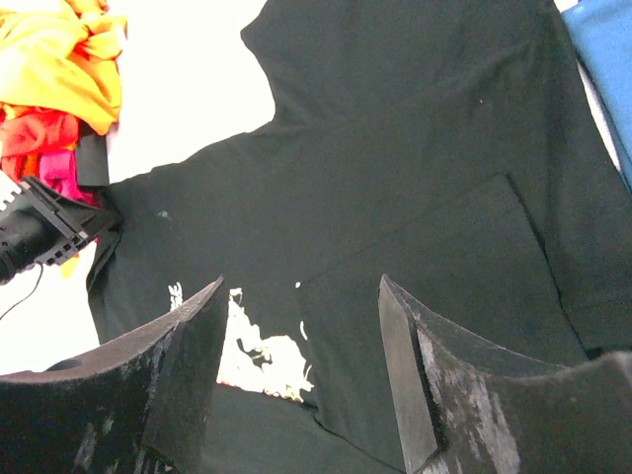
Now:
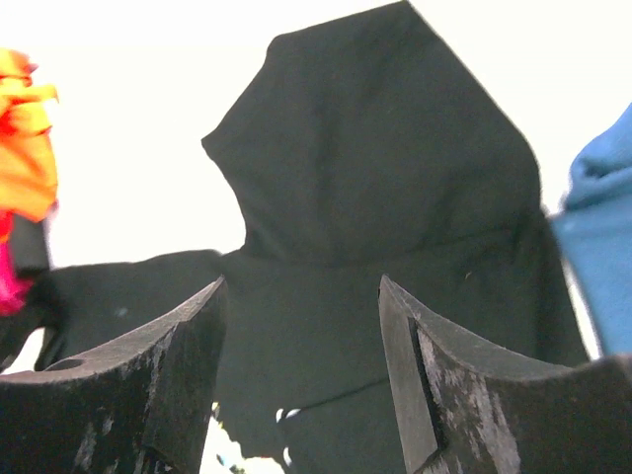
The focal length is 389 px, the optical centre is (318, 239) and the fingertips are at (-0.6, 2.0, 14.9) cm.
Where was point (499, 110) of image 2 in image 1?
out of view
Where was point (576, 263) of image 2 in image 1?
[585, 52]
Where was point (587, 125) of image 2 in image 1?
out of view
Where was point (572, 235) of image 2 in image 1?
[581, 20]
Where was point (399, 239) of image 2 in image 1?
[416, 79]
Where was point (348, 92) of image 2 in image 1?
out of view
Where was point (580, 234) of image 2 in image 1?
[589, 18]
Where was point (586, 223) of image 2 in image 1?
[594, 3]
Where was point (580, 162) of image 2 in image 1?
out of view
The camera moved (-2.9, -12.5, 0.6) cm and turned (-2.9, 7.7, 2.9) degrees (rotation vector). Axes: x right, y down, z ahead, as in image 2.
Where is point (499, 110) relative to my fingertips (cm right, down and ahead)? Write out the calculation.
Match in image 1: out of view, so can't triangulate
Estimated depth ≈ 22.3 cm
Right of the camera ≈ 10.5 cm
Down from the camera ≈ -7.5 cm
From the fingertips = (right, down, depth) − fingertips = (10.5, -7.5, 22.3) − (-0.6, 2.0, 14.9) = (11.1, -9.5, 7.4) cm
Between the fingers? no
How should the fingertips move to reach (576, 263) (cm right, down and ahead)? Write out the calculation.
Match in image 1: (585, 52)
Lens distortion: small
With the camera's turn undone = (585, 52) rotated by (2.9, -7.7, -2.9) degrees = (510, 31)
Shift in y = 31 − 263 = -232 px
Pixels from centre = 31 − 239 = -208 px
Depth = (focal length × move down − pixels from centre × move ahead) ÷ shift = (389 × (-12.5) − (-208) × 0.6) ÷ (-232) = (-4862.5 − (-124.8)) ÷ (-232) = -4737.7 ÷ (-232) = 20.4 cm
Right of the camera ≈ 13.7 cm
Down from the camera ≈ 1.3 cm
From the fingertips = (right, down, depth) − fingertips = (13.7, 1.3, 20.4) − (-0.6, 2.0, 14.9) = (14.3, -0.7, 5.5) cm
Between the fingers? no
